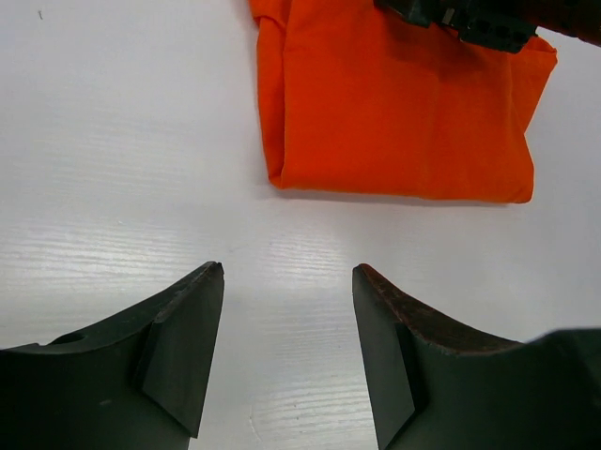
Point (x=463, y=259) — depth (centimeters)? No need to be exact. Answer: 31 centimeters
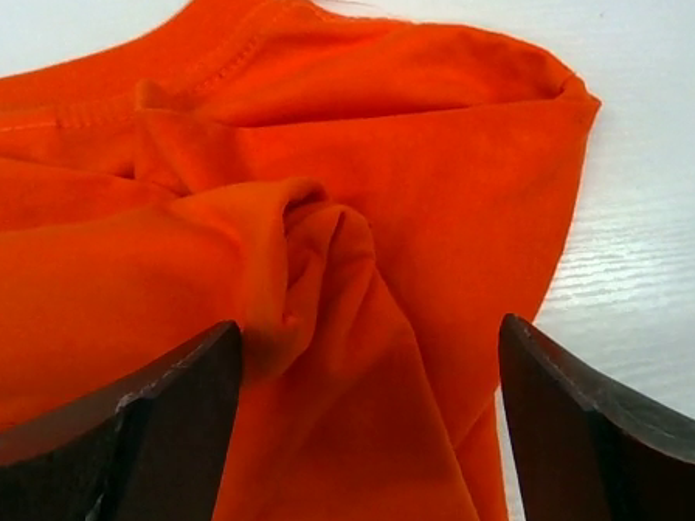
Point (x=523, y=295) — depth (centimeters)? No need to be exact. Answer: 19 centimeters
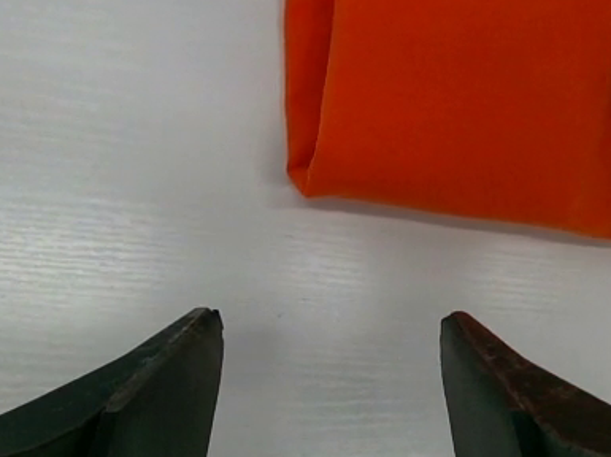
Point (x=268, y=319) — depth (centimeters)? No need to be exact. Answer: 23 centimeters
